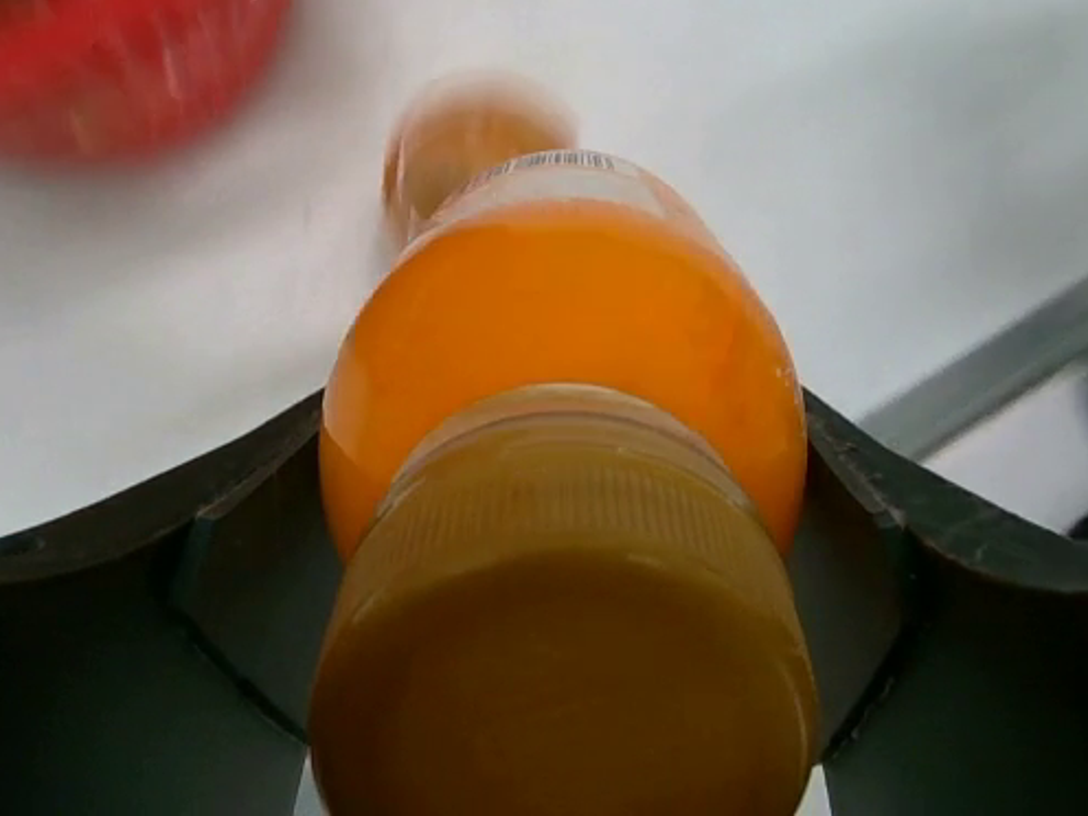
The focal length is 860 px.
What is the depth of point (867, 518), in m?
0.093
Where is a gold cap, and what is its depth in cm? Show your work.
Position in the image: (562, 639)
Opposite edges: (336, 606), (792, 606)
Size in pixels = 792 - 336 = 456 px
Real size ≈ 3.6 cm
Distance = focal length · real size / size in pixels = 860 · 3.6 / 456 = 6.8 cm
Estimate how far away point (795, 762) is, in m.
0.067
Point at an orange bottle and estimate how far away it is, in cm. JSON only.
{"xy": [562, 426], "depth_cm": 7.6}
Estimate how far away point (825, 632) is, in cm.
11.1
